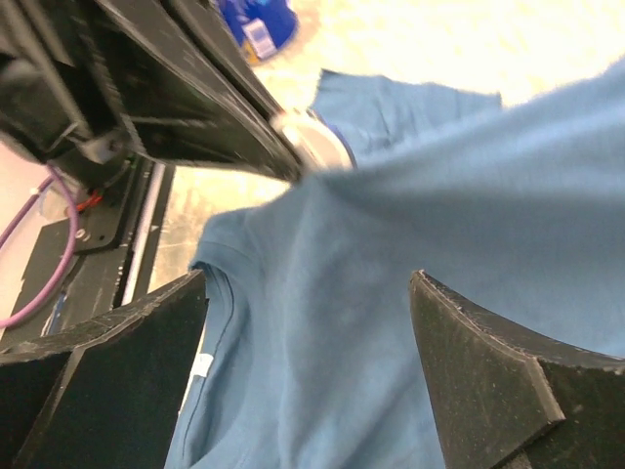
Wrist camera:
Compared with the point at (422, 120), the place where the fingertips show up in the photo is lower.
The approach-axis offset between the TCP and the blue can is 367 millimetres.
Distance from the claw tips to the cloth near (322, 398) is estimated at 104 millimetres.
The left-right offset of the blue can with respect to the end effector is 64 millimetres to the left.
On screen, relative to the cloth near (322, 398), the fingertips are higher.
